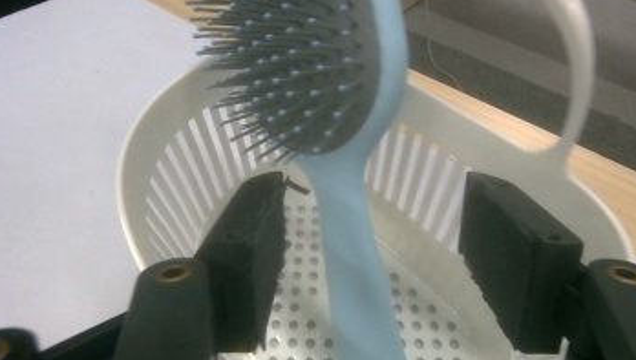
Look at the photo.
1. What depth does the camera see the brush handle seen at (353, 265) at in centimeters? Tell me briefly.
Somewhere near 9.3 cm.
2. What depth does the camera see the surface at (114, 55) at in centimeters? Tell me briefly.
Somewhere near 33.9 cm.
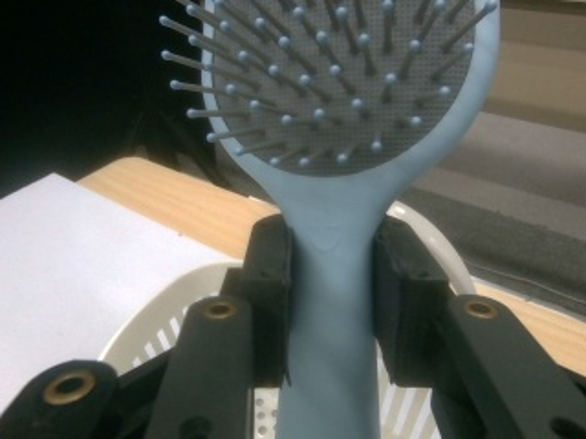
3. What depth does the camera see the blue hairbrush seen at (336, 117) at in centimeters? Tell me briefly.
Somewhere near 8.6 cm.
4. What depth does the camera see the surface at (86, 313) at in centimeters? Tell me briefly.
Somewhere near 29.8 cm.
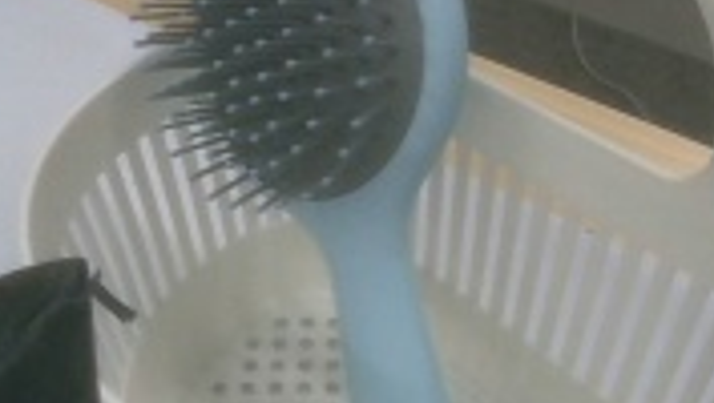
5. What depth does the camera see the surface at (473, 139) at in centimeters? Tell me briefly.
Somewhere near 21.4 cm.
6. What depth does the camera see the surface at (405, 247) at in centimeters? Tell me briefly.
Somewhere near 19.4 cm.
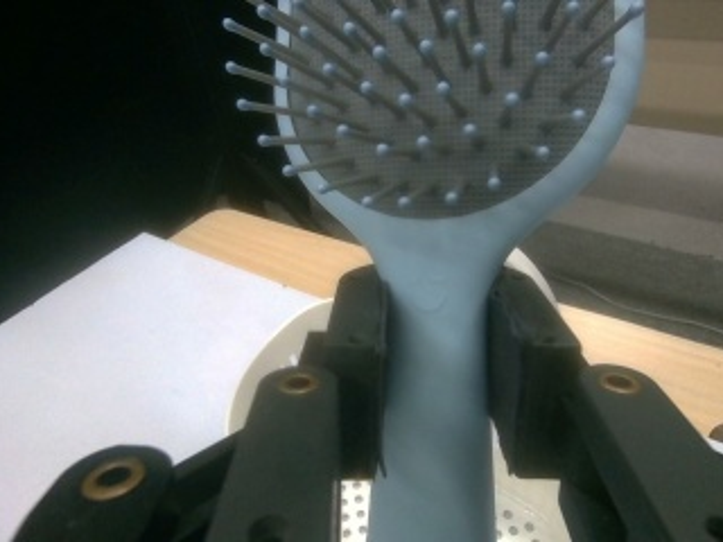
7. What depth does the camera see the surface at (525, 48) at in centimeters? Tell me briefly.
Somewhere near 7.9 cm.
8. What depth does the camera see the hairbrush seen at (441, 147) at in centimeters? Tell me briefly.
Somewhere near 8.5 cm.
